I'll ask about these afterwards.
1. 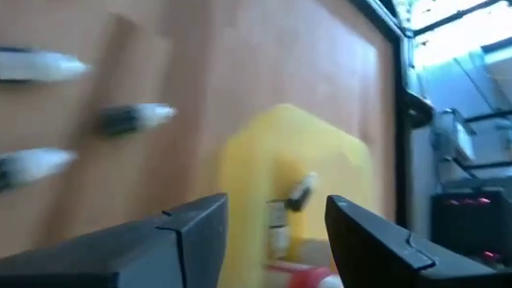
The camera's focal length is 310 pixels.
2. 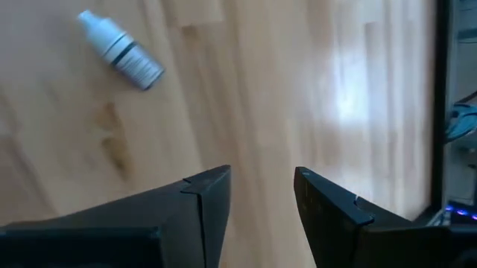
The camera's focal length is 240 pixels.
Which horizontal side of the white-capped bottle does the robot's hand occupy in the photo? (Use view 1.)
Right
